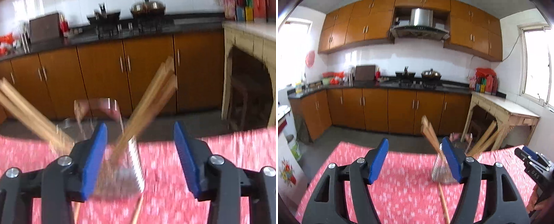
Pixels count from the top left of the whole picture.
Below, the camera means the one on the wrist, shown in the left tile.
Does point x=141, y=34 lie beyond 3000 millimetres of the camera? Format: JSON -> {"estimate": false}
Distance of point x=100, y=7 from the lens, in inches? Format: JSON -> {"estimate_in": 51.8}
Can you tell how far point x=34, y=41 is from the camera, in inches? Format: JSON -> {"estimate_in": 68.1}
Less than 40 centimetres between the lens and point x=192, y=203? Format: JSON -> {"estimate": true}
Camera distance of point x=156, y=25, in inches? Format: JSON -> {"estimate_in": 55.0}
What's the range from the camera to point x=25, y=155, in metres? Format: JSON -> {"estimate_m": 0.432}
